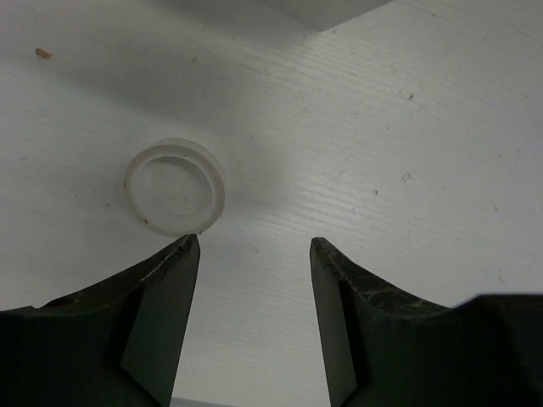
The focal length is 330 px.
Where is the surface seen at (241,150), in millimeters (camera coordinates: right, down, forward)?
(-13, -31, 182)

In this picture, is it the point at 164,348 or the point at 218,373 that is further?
the point at 218,373

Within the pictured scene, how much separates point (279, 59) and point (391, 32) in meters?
0.058

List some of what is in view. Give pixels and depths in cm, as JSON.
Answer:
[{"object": "desk", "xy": [424, 127], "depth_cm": 18.6}]

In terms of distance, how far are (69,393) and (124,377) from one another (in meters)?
0.016

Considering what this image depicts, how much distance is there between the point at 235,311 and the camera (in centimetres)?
22.0

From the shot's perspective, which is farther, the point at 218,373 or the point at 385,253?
the point at 218,373

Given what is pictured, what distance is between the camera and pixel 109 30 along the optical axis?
15.6cm

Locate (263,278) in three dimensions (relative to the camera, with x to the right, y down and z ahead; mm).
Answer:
(-1, 46, 213)

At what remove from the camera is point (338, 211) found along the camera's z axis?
0.656 feet

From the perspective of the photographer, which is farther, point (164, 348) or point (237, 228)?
point (237, 228)

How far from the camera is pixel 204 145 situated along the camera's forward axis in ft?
0.588

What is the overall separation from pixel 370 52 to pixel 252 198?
0.326 feet

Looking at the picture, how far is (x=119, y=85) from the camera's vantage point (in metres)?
0.165

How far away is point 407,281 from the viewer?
0.730 feet

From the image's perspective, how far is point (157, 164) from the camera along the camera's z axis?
18.1cm

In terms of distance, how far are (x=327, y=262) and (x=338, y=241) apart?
0.329 ft

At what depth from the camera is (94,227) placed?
0.191 metres
